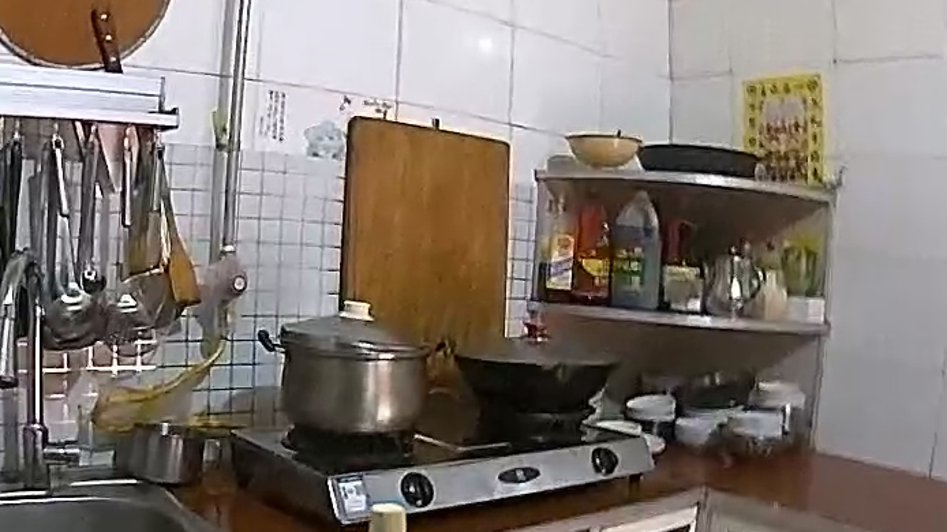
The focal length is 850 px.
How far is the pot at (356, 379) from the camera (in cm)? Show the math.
Actual size ≈ 24.6 cm
Opposite edges: (282, 398), (430, 349)
Size in pixels = sqrt((430 - 282)^2 + (398 - 349)^2) = 156 px
Depth = focal length * actual size / size in pixels = 850 * 24.6 / 156 = 134.0 cm
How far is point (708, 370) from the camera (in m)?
2.127
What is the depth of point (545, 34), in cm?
194.2
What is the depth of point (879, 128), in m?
1.705
